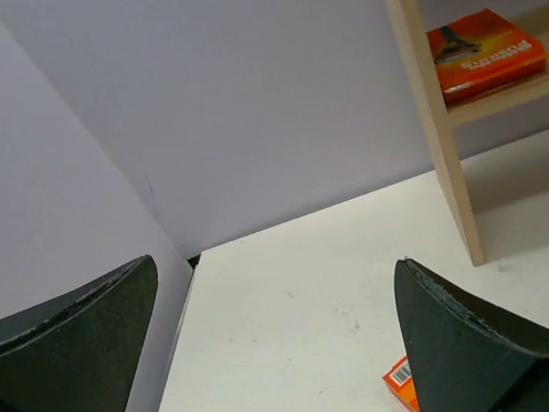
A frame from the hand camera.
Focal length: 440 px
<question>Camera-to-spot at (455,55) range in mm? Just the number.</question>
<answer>472</answer>
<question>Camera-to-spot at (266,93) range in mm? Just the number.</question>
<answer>675</answer>
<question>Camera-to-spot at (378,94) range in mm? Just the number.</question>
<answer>667</answer>
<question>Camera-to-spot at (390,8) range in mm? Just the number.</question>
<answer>501</answer>
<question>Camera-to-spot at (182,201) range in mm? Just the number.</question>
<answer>796</answer>
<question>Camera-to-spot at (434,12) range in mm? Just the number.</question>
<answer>609</answer>
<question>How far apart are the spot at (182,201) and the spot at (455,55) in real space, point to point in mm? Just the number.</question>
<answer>514</answer>
